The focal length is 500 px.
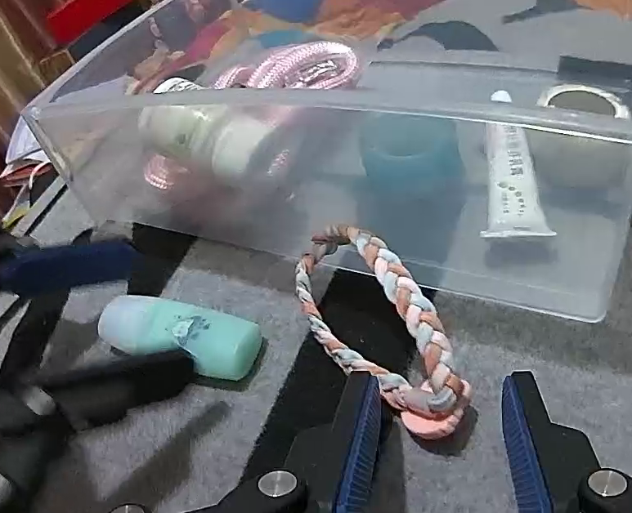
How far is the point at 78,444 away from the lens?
0.541 ft

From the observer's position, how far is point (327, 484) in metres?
0.080

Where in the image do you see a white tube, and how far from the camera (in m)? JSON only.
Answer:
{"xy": [512, 180], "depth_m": 0.108}

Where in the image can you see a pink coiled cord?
(298, 70)

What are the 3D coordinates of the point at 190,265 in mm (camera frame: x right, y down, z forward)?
(-54, 3, 210)

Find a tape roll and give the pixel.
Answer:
(580,102)

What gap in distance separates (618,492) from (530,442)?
0.023 metres

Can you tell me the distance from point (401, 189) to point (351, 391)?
0.053 m

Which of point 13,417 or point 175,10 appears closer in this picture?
point 13,417

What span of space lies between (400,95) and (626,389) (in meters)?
0.097

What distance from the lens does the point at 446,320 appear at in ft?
0.493

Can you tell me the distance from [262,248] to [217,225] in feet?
0.072

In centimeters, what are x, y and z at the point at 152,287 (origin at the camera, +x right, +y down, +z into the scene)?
(-7.1, 1.3, 20.9)

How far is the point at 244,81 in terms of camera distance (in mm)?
259

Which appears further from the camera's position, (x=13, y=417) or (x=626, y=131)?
(x=13, y=417)

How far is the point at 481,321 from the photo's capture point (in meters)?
0.145

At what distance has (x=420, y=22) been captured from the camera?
252 millimetres

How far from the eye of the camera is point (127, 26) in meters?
0.248

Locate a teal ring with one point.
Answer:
(409, 150)

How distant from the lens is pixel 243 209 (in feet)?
0.588

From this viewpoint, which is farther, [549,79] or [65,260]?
[549,79]
